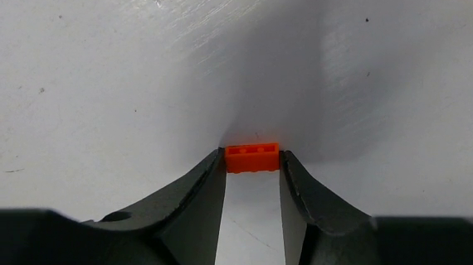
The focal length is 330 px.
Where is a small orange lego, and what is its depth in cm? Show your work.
Location: (259, 156)
Endpoints: (226, 160), (278, 156)
Span in the image = √((278 − 226)² + (160 − 156)²) = 52 px
True span ≈ 2.3 cm
Distance = focal length × true span / span in the image = 330 × 2.3 / 52 = 14.6 cm
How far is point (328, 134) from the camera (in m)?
0.145
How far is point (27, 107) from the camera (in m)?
0.141
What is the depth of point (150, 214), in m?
0.075
